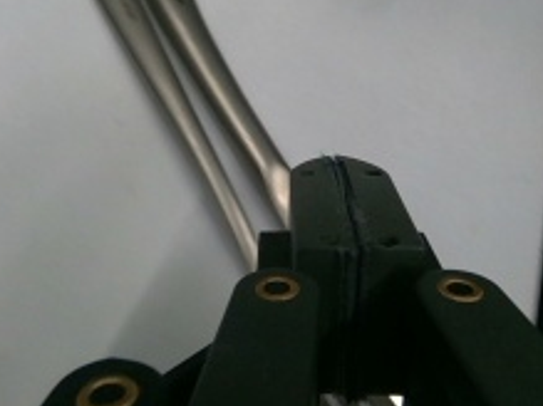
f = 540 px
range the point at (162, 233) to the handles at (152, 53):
5.8 cm.
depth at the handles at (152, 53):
16.2 cm.
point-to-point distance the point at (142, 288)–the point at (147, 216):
1.9 cm.
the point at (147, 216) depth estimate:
14.3 cm.
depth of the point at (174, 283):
13.7 cm.
